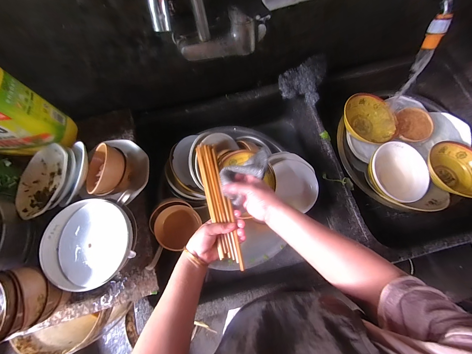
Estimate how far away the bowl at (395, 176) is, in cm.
60.0
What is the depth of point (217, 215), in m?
0.405
